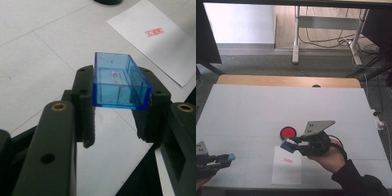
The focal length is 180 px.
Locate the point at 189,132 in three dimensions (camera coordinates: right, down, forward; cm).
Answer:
(3.3, 1.3, 6.4)

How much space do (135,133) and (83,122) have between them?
12.0 centimetres

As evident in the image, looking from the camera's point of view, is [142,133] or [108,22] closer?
[142,133]

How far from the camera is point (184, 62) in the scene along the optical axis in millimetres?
266

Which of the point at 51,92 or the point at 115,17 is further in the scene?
the point at 115,17

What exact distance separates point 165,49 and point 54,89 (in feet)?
0.591

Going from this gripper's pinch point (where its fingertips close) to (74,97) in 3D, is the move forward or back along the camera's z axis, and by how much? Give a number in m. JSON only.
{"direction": "back", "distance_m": 0.021}

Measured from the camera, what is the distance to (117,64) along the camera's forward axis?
13.0cm

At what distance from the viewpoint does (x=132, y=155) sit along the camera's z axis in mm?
183

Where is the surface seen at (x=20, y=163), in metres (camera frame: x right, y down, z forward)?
(-0.028, 0.024, 0.065)

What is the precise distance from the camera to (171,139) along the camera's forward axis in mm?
82

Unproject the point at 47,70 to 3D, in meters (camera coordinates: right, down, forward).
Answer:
(-0.058, -0.031, 0.204)

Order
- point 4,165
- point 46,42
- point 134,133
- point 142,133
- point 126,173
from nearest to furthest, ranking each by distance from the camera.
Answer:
point 4,165 < point 142,133 < point 126,173 < point 134,133 < point 46,42

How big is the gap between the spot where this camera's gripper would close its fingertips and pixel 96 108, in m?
0.091

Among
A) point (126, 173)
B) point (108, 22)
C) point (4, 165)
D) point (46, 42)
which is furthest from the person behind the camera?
point (108, 22)

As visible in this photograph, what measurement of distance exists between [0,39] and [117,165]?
193 mm

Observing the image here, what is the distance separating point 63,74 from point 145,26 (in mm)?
165

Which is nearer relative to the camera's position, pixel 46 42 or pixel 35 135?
pixel 35 135

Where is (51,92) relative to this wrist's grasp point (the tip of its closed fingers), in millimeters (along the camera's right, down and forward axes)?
(-56, -1, 85)

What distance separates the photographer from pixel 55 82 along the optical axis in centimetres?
20.0

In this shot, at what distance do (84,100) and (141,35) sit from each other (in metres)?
0.223

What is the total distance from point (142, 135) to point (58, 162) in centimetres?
5.7

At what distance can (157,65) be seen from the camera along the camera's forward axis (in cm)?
25.0

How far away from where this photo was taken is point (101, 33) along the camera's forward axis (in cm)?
25.2

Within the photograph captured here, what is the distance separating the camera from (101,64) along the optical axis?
12.8 centimetres

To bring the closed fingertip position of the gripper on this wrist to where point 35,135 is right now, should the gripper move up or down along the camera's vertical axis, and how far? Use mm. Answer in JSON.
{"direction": "down", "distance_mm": 18}

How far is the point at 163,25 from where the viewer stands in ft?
0.971
